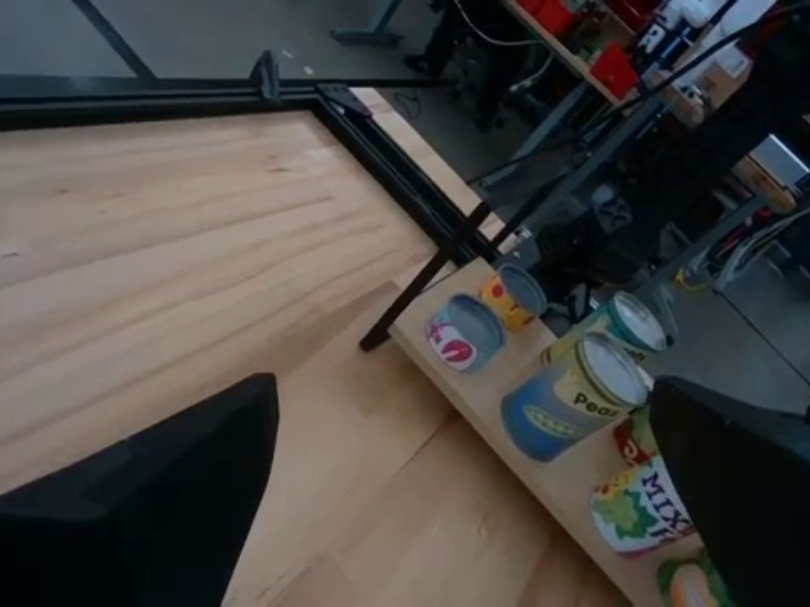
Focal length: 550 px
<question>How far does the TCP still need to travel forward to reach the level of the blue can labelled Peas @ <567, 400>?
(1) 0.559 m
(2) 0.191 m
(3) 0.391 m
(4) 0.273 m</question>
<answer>4</answer>
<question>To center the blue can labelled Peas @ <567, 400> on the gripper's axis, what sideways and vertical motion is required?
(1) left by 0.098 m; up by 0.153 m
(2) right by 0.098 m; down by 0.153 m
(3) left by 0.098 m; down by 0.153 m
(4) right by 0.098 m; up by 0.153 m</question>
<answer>2</answer>
